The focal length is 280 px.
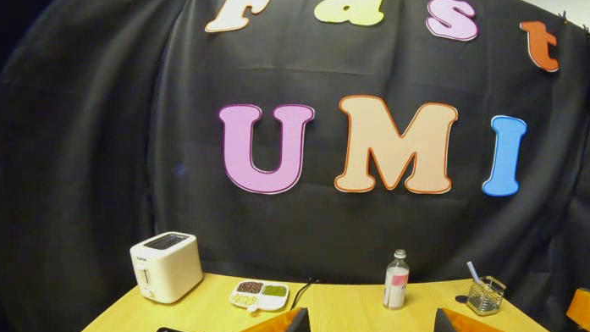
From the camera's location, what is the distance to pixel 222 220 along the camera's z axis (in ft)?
2.78

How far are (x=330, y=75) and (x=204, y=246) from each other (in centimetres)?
73.3

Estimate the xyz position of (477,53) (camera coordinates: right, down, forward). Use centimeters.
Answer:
(53.9, -43.7, 65.3)

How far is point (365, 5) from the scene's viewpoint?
705 millimetres

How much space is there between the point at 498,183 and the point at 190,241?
956 mm

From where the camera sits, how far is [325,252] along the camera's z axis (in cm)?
77.6

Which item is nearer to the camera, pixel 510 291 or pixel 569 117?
pixel 569 117

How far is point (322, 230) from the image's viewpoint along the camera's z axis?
779 millimetres

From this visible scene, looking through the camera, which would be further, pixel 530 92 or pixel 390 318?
pixel 530 92

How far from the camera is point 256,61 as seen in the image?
2.582ft

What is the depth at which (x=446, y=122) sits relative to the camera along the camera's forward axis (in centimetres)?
67.9

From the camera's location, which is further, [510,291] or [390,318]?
[510,291]

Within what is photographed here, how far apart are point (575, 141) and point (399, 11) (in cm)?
80.1

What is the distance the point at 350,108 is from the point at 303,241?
0.46 metres

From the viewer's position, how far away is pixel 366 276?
75.1 centimetres

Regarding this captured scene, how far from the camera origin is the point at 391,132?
716 millimetres

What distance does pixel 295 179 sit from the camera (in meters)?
0.78

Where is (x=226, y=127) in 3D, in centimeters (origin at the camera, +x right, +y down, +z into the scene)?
(-21.9, -13.6, 82.4)

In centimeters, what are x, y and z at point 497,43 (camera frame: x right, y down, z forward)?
(62.3, -50.7, 63.7)

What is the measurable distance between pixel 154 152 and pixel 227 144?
300mm

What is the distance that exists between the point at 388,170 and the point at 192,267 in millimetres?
665
